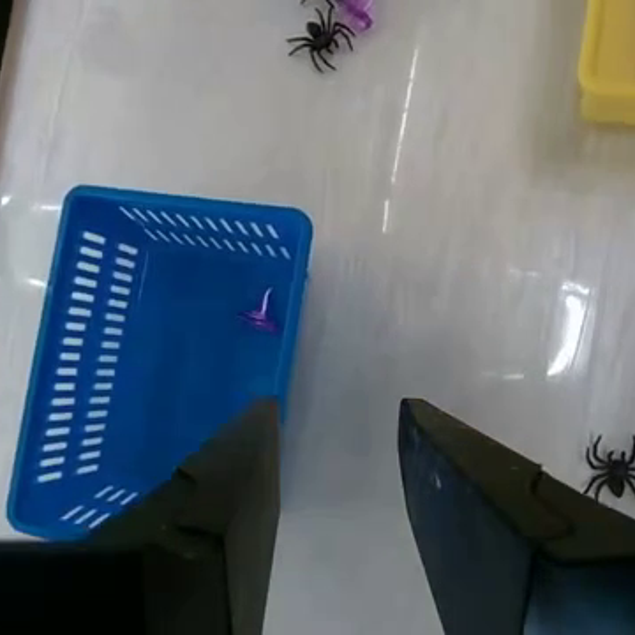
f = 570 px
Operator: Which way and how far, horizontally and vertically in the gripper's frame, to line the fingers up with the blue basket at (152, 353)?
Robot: 81mm left, 60mm down
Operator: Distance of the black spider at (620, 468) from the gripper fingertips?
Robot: 189mm
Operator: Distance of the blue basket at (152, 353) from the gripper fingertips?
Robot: 203mm
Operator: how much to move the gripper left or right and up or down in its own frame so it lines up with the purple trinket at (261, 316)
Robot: 24mm left, 37mm down
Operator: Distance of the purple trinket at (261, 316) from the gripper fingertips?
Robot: 173mm
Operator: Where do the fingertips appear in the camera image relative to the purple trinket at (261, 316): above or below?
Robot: below
